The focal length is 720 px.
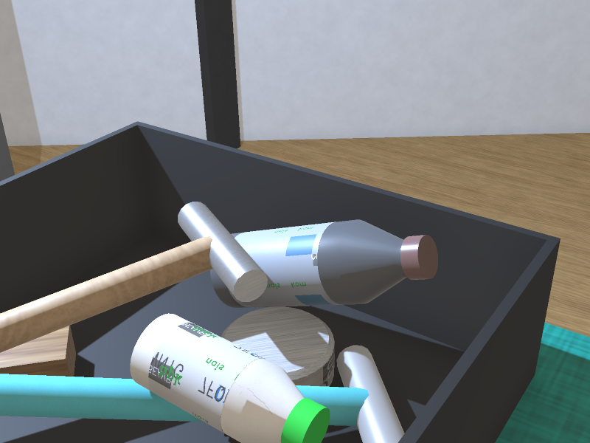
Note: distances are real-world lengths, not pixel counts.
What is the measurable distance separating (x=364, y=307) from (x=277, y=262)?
4.52 inches

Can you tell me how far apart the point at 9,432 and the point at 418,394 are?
28.9 cm

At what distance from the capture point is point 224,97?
2813 millimetres

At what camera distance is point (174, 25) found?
2807mm

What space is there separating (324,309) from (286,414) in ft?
0.75

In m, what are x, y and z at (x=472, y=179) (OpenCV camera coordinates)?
(0.664, -0.156, 2.685)

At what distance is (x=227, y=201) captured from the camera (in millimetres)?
648

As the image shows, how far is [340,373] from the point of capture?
0.52 meters

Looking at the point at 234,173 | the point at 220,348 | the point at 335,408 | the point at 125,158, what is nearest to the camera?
the point at 220,348

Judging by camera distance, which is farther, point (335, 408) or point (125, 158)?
point (125, 158)

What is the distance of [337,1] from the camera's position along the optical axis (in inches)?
108.93

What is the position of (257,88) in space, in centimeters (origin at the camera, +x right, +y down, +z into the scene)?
(-15.5, -54.5, 293.6)

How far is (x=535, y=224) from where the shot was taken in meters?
2.39

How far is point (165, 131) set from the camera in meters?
0.66

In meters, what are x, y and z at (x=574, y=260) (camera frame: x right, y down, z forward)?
(0.854, 0.118, 2.195)

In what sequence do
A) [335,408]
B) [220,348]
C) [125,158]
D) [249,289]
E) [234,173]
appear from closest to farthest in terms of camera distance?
[220,348], [335,408], [249,289], [234,173], [125,158]

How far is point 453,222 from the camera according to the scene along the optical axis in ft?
1.70

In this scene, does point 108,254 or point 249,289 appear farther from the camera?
point 108,254

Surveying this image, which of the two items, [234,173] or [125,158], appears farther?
[125,158]

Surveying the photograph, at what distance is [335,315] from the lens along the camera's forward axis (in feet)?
1.99

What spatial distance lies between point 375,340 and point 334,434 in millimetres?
106

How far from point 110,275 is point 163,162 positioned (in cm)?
19.0

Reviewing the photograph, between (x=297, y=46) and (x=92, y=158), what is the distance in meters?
2.31
